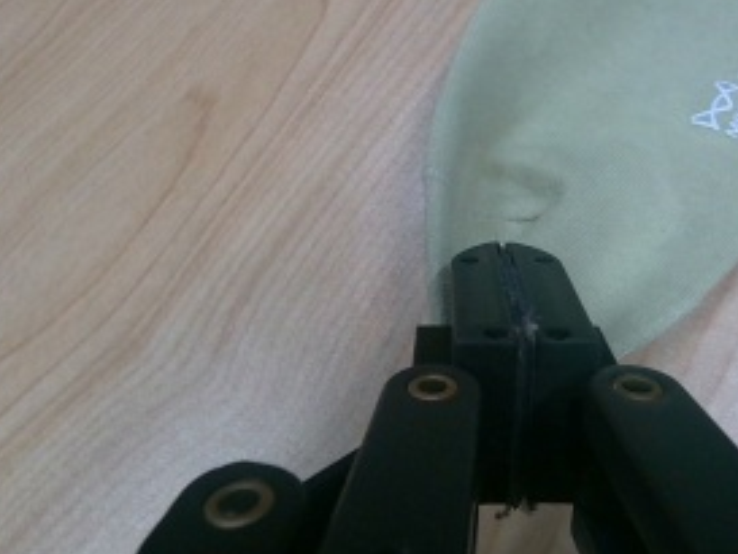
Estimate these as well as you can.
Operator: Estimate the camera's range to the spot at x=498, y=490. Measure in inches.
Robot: Close to 3.1 inches.
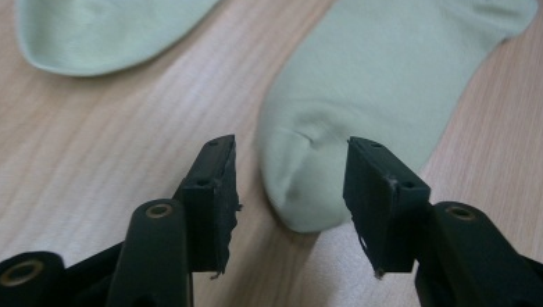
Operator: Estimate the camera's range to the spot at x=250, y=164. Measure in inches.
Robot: Close to 5.0 inches.
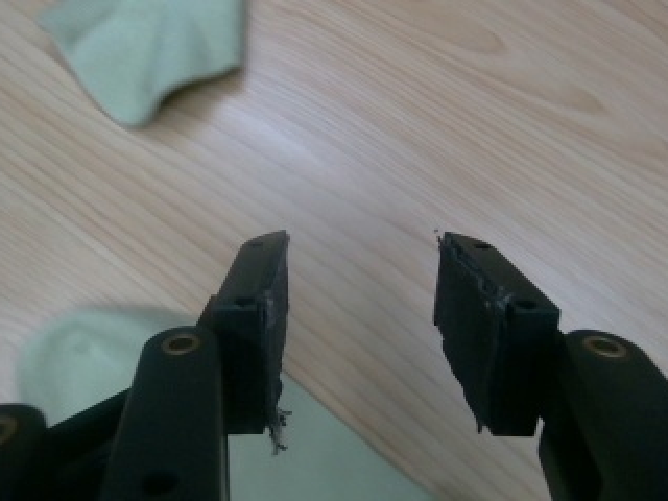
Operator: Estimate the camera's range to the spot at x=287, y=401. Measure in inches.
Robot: Close to 6.1 inches.
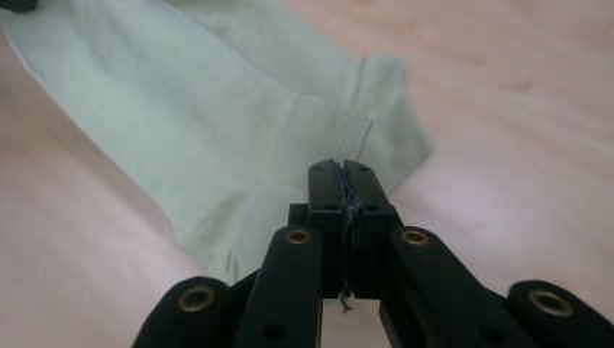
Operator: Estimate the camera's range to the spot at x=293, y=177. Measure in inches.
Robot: Close to 6.7 inches.
